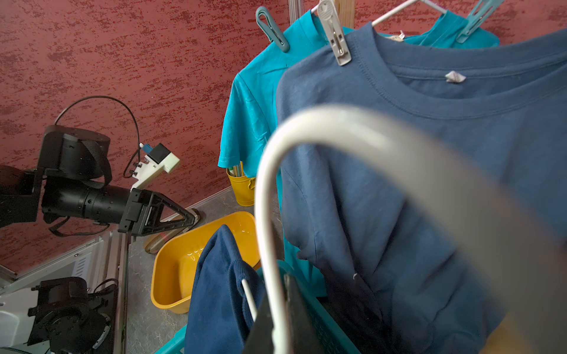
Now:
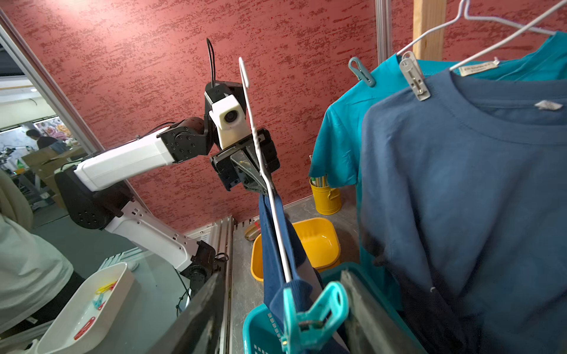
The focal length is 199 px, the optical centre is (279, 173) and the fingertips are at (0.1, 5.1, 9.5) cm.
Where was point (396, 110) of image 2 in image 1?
[314, 78]
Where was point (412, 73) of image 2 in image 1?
[332, 23]
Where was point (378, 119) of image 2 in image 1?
[294, 89]
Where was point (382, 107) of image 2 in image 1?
[298, 72]
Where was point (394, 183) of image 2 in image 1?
[315, 170]
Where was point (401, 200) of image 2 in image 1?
[323, 188]
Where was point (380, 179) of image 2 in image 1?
[300, 166]
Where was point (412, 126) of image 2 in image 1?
[332, 98]
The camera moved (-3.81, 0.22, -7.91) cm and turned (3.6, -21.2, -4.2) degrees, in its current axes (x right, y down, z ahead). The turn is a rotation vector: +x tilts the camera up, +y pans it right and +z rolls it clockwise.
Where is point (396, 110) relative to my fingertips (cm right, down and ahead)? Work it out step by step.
Match in image 1: (314, 78)
Lens distortion: small
Without the rotation = (314, 78) rotated by (-3.6, 21.2, 4.2) degrees = (405, 86)
Parallax in y = 86 - 110 = -24 px
Pixels from centre = 86 - 173 = -87 px
Depth = (focal length * move down - pixels from centre * move ahead) / parallax = (199 * 0.22 - (-87) * (-7.91)) / (-24) = (43.78 - 688.17) / (-24) = -644.39 / (-24) = 26.8 cm
Right of the camera ~ 15.7 cm
Down from the camera ~ -7.9 cm
From the fingertips = (right, down, depth) - fingertips = (15.7, -7.9, 26.8) - (0.1, 5.1, 9.5) = (15.6, -13.0, 17.3) cm
Between the fingers? no
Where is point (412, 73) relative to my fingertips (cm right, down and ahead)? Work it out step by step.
Match in image 1: (332, 23)
Lens distortion: small
Without the rotation = (332, 23) rotated by (-3.6, 21.2, 4.2) degrees = (432, 22)
Parallax in y = 22 - 73 = -51 px
Pixels from centre = 22 - 173 = -151 px
Depth = (focal length * move down - pixels from centre * move ahead) / parallax = (199 * 0.22 - (-151) * (-7.91)) / (-51) = (43.78 - 1194.41) / (-51) = -1150.63 / (-51) = 22.6 cm
Right of the camera ~ 15.1 cm
Down from the camera ~ -10.6 cm
From the fingertips = (right, down, depth) - fingertips = (15.1, -10.6, 22.6) - (0.1, 5.1, 9.5) = (15.0, -15.7, 13.1) cm
Between the fingers? no
